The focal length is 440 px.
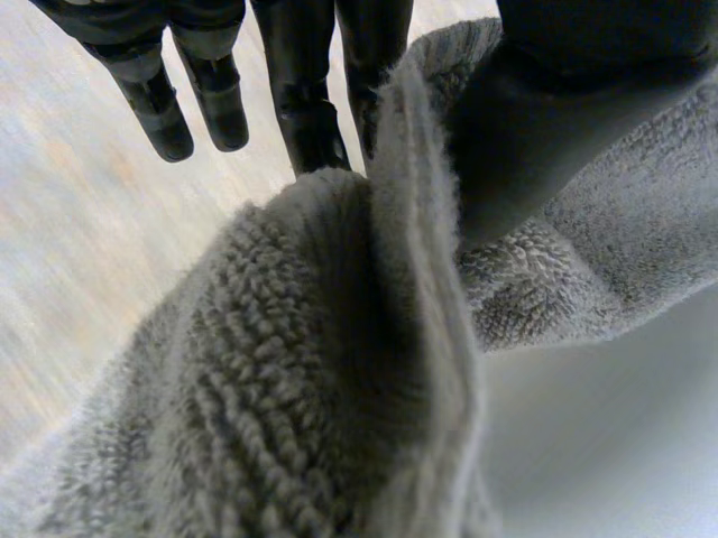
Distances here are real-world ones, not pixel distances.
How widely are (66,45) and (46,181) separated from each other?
0.168m

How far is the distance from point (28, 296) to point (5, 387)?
108 mm

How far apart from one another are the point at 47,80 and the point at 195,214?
0.749ft

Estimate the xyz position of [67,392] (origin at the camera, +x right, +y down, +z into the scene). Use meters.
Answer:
(-0.356, 0.147, 0.532)

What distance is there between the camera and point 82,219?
1.766 ft

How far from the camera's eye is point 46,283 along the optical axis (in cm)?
52.4

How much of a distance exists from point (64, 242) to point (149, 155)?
0.149 meters

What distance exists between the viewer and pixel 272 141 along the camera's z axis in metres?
0.622

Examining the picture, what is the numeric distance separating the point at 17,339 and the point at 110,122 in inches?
11.19

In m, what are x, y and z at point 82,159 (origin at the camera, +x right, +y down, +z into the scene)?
(-0.342, -0.140, 0.538)

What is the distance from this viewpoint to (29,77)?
518 mm

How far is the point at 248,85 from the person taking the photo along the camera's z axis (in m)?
0.611

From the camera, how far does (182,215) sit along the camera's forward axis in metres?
0.579

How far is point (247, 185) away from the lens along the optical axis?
61.0 centimetres

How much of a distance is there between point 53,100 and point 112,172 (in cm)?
10.4

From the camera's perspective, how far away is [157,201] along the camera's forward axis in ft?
1.866

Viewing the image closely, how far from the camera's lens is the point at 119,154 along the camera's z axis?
0.552 m

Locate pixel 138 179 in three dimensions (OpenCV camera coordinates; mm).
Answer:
(-284, -119, 561)
